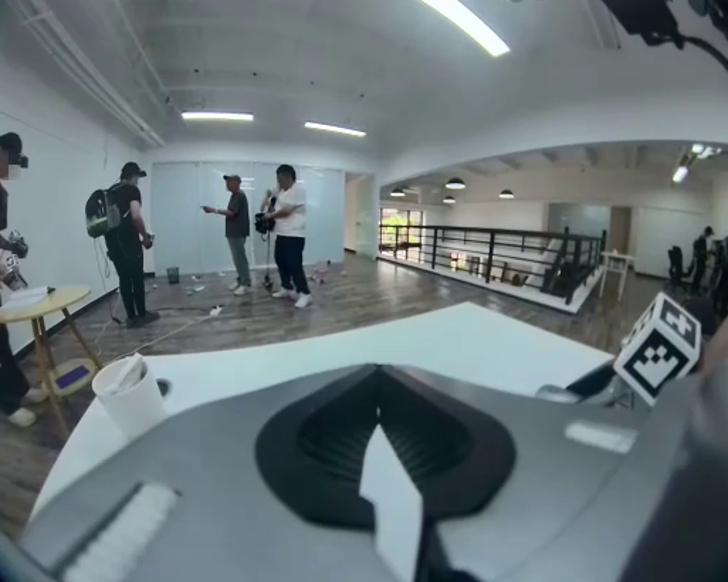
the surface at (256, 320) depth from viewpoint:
2.02 m
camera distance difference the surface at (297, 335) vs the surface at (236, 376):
1.50 m
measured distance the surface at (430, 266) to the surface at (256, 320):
3.40 m
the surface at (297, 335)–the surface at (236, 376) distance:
1.57 m
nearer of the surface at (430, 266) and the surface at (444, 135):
The surface at (444, 135)
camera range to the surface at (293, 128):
3.60 m
